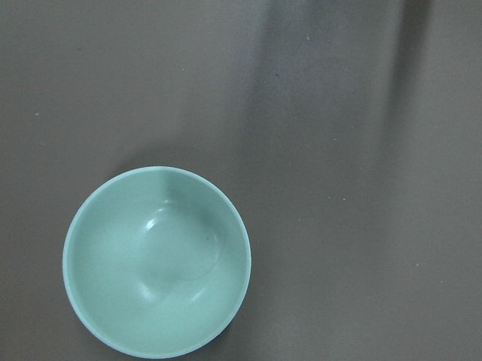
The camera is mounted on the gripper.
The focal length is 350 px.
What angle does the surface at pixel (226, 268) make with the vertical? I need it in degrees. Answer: about 28 deg
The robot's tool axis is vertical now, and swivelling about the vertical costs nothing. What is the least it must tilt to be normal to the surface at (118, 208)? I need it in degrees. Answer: about 60 deg
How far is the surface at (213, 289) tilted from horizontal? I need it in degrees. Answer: about 54 deg
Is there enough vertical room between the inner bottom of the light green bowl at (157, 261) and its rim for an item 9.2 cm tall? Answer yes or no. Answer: no
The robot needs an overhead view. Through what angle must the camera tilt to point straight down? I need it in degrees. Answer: about 5 deg
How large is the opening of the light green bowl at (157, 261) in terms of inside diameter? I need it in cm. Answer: about 12.7 cm
